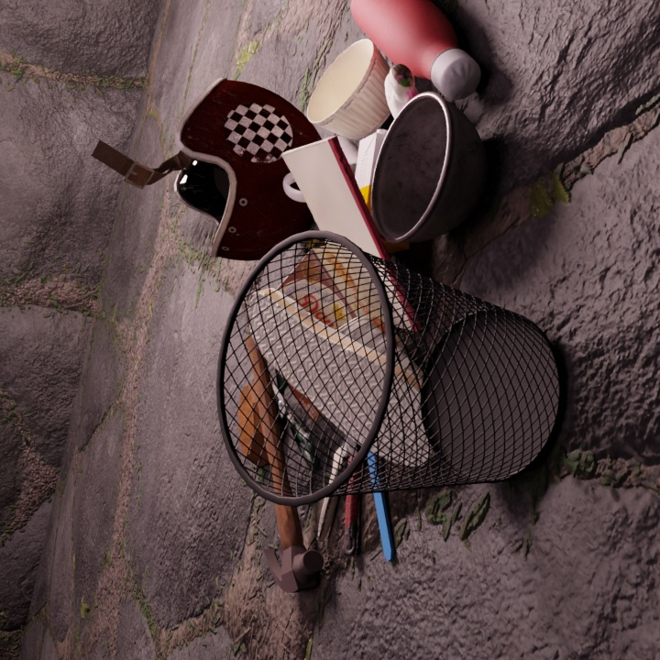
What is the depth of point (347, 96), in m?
0.966
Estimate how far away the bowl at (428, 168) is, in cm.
81.1
